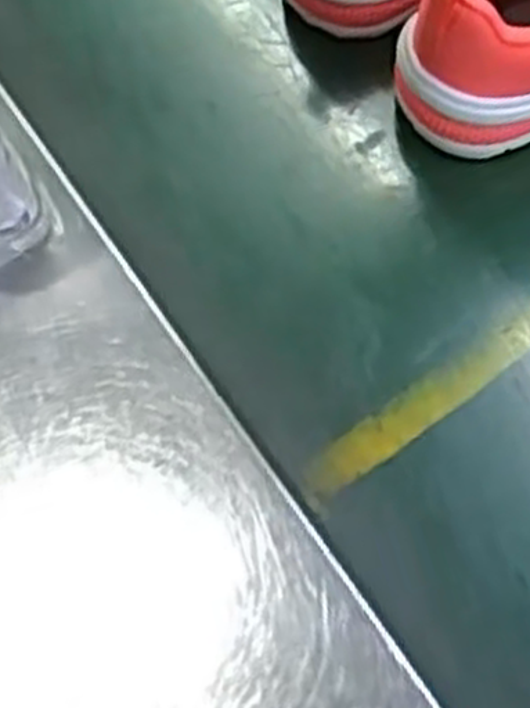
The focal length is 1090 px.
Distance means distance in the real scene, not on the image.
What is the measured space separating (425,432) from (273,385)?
0.074 metres

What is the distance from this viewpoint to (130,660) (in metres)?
0.463

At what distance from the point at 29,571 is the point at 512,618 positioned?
20.2cm

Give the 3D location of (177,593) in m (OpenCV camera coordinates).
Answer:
(-0.034, 0.095, 0.467)

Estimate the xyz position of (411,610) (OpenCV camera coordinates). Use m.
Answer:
(0.063, 0.106, 0.477)

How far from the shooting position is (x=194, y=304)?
0.531 meters

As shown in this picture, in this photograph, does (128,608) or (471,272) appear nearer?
(128,608)

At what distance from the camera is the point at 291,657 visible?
0.451 m

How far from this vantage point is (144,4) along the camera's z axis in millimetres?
583

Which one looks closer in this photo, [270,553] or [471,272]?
[270,553]

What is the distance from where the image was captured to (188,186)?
1.789 ft

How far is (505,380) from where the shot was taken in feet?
1.651

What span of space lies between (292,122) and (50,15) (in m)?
0.157

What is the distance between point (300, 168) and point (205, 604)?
8.42 inches

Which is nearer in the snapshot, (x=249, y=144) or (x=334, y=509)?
(x=334, y=509)

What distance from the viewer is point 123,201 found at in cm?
55.0

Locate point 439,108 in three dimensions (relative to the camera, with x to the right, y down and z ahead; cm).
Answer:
(8.3, -11.7, 50.7)

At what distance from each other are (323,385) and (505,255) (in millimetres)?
111

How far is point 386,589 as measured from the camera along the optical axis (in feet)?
1.576

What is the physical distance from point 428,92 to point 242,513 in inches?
8.20

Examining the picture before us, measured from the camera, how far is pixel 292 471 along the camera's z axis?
498 mm
